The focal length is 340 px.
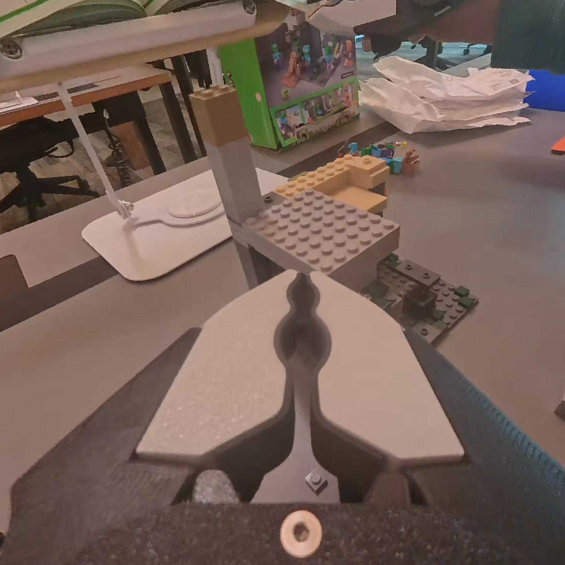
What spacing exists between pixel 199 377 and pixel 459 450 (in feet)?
0.186

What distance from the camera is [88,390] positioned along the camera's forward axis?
9.30 inches

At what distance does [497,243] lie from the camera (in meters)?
0.284

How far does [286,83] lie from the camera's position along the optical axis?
1.591ft

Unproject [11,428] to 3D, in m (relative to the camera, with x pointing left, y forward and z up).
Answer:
(0.168, 0.223, -0.093)

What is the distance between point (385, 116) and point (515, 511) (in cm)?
57.1

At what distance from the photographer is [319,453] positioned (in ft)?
0.239

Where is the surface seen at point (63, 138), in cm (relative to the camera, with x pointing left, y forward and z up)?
(87.3, 149.3, 57.7)

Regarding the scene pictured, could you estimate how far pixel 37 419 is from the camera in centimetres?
22.6

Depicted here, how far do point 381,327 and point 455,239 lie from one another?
0.804ft

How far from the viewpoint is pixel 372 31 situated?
1.071 ft

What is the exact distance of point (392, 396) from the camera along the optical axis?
0.238 feet

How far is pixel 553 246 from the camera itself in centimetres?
27.0

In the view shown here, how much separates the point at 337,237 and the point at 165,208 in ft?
1.007

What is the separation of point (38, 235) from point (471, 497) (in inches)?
19.41

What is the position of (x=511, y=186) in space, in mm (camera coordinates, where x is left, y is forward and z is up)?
(-246, 350, 102)

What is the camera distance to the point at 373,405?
7.1cm
